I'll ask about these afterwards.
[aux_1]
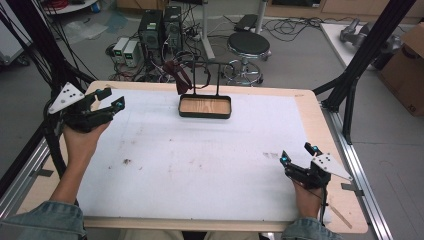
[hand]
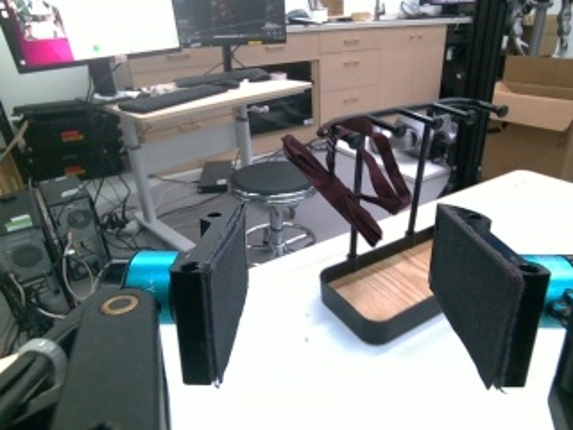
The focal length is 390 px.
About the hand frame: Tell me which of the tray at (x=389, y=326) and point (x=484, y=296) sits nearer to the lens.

point (x=484, y=296)

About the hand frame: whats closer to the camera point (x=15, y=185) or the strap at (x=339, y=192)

the strap at (x=339, y=192)

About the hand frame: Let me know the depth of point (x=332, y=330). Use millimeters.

approx. 379 millimetres

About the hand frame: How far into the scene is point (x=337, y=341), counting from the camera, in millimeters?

approx. 366 millimetres

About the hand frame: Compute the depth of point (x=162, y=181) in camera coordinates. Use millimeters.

approx. 2499 millimetres

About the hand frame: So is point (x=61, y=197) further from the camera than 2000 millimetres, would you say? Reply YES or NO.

NO

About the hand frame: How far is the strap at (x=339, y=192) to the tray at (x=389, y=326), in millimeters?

approx. 133 millimetres

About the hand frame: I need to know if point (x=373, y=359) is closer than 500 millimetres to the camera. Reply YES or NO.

YES

